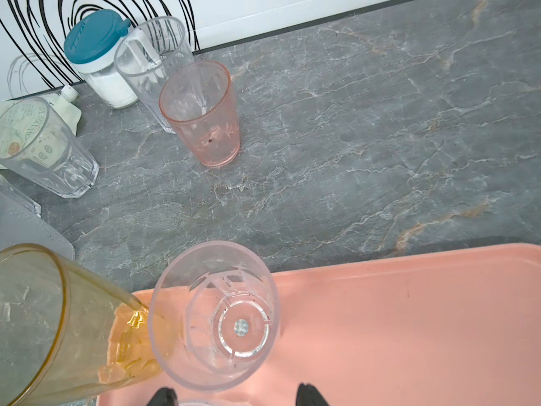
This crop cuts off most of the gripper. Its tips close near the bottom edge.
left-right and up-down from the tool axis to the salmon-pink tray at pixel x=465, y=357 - Right 16.7 cm, down 6.9 cm
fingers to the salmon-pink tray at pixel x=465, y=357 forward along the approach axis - 7.7 cm
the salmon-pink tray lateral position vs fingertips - Right 16.7 cm
